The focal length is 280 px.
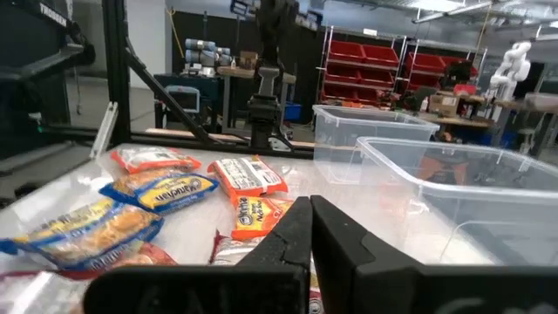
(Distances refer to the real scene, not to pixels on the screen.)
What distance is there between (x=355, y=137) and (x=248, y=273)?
576 millimetres

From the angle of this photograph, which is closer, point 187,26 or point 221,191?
point 221,191

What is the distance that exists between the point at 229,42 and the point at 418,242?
438.8 cm

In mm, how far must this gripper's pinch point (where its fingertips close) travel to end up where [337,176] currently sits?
549

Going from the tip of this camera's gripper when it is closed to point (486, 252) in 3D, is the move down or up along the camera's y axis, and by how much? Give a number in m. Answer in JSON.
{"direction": "down", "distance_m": 0.078}

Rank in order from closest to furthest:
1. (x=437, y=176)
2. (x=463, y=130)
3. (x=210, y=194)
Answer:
(x=437, y=176)
(x=210, y=194)
(x=463, y=130)

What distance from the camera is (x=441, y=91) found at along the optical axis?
3.488 meters

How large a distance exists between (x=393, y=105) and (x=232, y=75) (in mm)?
1978

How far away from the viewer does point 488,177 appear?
440 millimetres

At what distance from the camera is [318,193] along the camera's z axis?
0.567 m

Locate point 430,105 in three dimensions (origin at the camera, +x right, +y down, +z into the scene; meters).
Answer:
(1.800, -0.635, 3.371)

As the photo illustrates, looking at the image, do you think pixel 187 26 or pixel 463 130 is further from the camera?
pixel 187 26

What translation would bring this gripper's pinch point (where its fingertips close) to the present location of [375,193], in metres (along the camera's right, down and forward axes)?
(0.114, 0.026, 0.261)

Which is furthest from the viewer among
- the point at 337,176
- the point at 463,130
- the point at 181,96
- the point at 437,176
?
the point at 463,130

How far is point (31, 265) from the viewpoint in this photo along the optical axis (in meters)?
0.299

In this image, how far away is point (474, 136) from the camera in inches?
129.54

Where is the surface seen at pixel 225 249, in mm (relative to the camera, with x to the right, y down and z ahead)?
(-61, 99, 311)

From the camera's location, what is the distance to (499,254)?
29.3 centimetres

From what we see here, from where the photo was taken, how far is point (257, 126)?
2.433 feet

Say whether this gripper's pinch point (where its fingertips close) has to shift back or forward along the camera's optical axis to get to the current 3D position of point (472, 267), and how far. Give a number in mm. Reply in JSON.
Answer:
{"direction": "back", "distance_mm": 74}

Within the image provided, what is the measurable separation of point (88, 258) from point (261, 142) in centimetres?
51.0

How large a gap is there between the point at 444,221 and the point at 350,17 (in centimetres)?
528.5

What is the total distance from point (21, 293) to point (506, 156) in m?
0.593

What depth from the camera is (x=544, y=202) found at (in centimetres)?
25.9

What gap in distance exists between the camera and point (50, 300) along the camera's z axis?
8.65 inches

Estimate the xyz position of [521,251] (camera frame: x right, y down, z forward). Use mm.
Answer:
(255, 98, 295)

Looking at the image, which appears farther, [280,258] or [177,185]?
[177,185]
